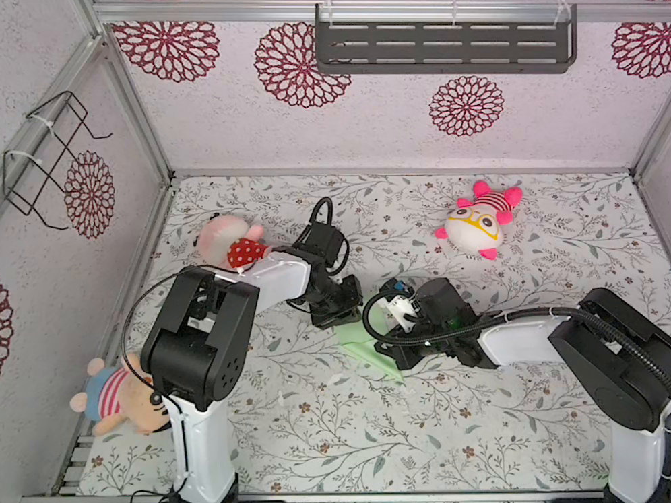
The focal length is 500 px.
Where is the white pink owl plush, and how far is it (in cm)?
(475, 227), 102.8 cm
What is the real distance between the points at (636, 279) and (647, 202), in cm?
29.2
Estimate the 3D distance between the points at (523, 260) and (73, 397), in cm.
87.3
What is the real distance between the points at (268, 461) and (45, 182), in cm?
56.4
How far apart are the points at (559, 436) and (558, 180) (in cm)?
61.2
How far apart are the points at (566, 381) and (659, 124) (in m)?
0.653
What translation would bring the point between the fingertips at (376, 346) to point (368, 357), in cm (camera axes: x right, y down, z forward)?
-1.6, 1.7, -1.8
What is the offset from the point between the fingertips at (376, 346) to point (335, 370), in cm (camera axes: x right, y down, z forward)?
-7.5, 3.8, -1.9
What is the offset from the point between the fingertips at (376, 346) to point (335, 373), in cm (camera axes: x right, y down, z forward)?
-7.6, 4.3, -2.6
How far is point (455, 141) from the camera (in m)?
1.233
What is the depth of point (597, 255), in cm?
108.4
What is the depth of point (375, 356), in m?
0.925
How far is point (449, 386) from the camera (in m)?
0.899
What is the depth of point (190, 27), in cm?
99.3
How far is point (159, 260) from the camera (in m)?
1.082
